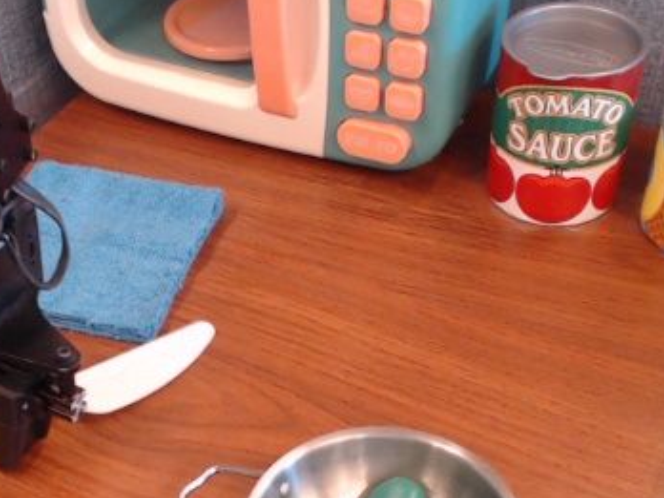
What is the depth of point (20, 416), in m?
0.436
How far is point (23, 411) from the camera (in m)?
0.436
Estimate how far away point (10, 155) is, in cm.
39.3
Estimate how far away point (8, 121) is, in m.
0.385
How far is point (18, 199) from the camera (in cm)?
41.8
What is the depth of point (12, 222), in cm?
41.9
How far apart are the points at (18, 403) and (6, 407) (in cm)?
0.6
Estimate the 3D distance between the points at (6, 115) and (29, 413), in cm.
11.4
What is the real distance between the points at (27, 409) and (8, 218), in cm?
7.2
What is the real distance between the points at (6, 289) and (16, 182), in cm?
4.6
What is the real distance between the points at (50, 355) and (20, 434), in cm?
3.8
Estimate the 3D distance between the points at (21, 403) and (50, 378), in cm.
1.6
